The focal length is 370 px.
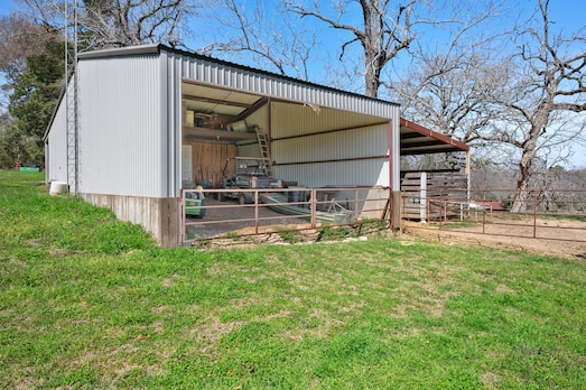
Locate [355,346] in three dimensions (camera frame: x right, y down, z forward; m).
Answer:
(0.57, 1.36, 3.32)

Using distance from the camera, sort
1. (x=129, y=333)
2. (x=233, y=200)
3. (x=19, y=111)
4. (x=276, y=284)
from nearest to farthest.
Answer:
(x=129, y=333) < (x=276, y=284) < (x=233, y=200) < (x=19, y=111)

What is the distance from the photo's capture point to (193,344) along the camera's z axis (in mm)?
3389

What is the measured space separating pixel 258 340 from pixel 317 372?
75 cm

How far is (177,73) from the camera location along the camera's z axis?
22.2 ft

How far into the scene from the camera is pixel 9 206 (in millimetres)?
7638

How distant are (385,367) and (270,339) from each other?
108cm

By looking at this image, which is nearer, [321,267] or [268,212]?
[321,267]

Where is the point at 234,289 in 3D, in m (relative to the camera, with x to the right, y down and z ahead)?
(-0.74, 1.21, 4.76)

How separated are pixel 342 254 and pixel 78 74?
8024 millimetres

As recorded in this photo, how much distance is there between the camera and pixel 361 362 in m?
3.09

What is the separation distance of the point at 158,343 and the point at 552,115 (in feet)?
69.9

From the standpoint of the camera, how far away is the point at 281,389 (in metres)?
2.74

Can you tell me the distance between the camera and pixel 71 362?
120 inches

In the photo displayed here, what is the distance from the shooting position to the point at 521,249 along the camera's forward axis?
7.98 metres

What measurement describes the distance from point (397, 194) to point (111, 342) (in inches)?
355

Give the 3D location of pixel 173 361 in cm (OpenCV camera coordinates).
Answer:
(-98, 137, 310)

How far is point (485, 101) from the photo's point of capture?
18.7 meters

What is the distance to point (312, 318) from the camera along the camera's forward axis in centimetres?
399

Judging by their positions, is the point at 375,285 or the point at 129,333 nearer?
the point at 129,333

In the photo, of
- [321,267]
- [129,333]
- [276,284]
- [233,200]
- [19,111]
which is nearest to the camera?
[129,333]

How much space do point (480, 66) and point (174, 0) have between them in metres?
17.4

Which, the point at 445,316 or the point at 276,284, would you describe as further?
the point at 276,284
